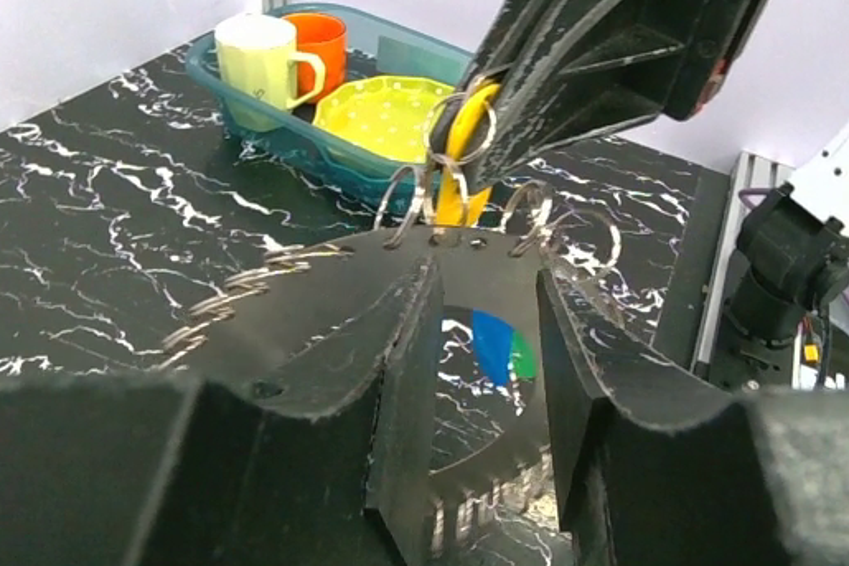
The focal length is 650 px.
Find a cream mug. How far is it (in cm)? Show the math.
Position in the image: (259, 58)
Endpoints: (215, 34), (324, 84)
Apparent size = √((324 − 215)² + (84 − 34)²) = 120 px
Real size ≈ 12.0 cm
Distance = focal length × real size ÷ apparent size = 650 × 12.0 ÷ 120 = 65.0 cm
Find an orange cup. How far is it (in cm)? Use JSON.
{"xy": [322, 33], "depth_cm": 79.6}
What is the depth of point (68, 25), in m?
0.711
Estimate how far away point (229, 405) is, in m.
0.041
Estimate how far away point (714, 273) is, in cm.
66.3
